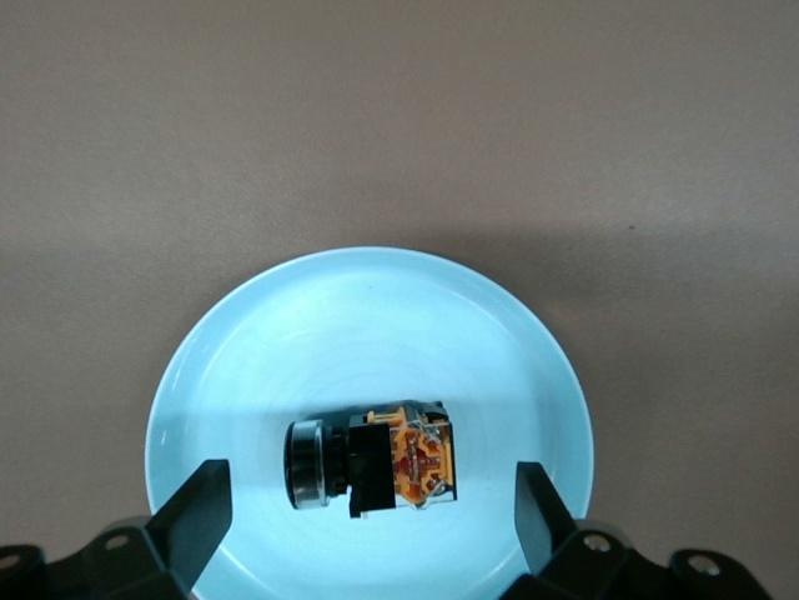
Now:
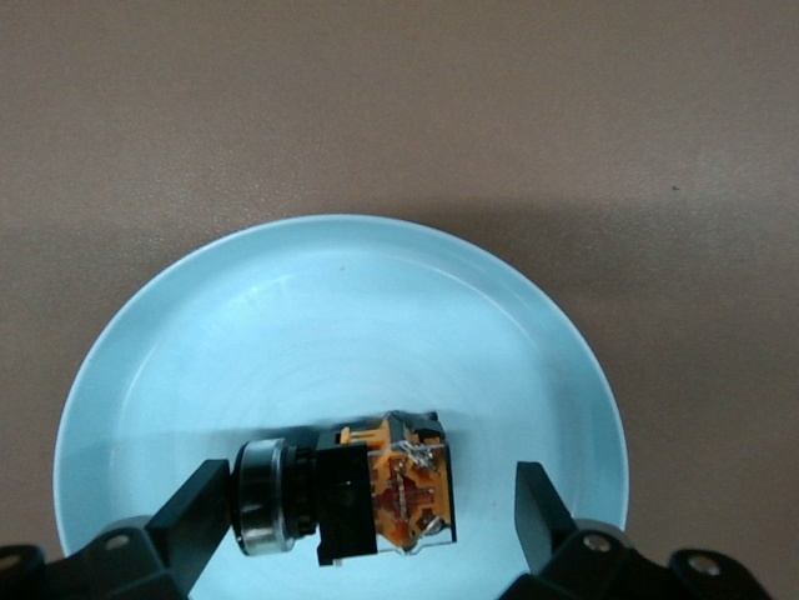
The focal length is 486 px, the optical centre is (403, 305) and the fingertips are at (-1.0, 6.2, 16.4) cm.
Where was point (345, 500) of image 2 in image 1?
[356, 471]
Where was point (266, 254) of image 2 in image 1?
[312, 276]
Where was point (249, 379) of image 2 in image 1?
[295, 372]
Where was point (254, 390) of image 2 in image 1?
[299, 381]
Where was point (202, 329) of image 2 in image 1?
[260, 334]
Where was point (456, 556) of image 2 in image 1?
[456, 511]
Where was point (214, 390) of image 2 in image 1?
[267, 381]
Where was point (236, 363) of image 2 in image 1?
[286, 359]
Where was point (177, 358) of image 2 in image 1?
[239, 356]
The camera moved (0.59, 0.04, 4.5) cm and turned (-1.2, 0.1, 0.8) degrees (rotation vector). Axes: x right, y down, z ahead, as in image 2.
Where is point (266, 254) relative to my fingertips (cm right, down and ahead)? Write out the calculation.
Same point in image 1: (312, 276)
Lens distortion: small
With the camera's turn undone = (312, 276) rotated by (1.2, -0.1, -0.8) degrees = (311, 267)
Disparity in x = 311 - 266 = 45 px
Pixels from centre = 311 - 403 = -92 px
Depth = (focal length * move right - pixels from centre * move ahead) / disparity = (486 * 0.59 - (-92) * 4.5) / 45 = (286.74 - (-414)) / 45 = 700.74 / 45 = 15.6 cm
Right of the camera = (x - centre x) * depth / focal length = (266 - 403) * 15.6 / 486 = -4.4 cm
Down from the camera = (y - centre y) * depth / focal length = (254 - 305) * 15.6 / 486 = -1.6 cm
From the fingertips = (right, down, depth) - fingertips = (-4.4, -1.6, 15.6) - (-1.0, 6.2, 16.4) = (-3.4, -7.8, -0.8) cm
If I closed now, would that point be between the fingertips? no
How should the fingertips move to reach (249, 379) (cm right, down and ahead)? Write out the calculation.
Same point in image 1: (295, 372)
Lens distortion: small
With the camera's turn undone = (295, 372) rotated by (1.2, -0.1, -0.8) degrees = (295, 363)
Disparity in x = 295 - 249 = 46 px
Pixels from centre = 295 - 403 = -108 px
Depth = (focal length * move right - pixels from centre * move ahead) / disparity = (486 * 0.59 - (-108) * 4.5) / 46 = (286.74 - (-486)) / 46 = 772.74 / 46 = 16.8 cm
Right of the camera = (x - centre x) * depth / focal length = (249 - 403) * 16.8 / 486 = -5.3 cm
Down from the camera = (y - centre y) * depth / focal length = (379 - 305) * 16.8 / 486 = 2.6 cm
From the fingertips = (right, down, depth) - fingertips = (-5.3, 2.6, 16.8) - (-1.0, 6.2, 16.4) = (-4.3, -3.6, 0.4) cm
If I closed now, would that point be between the fingertips? no
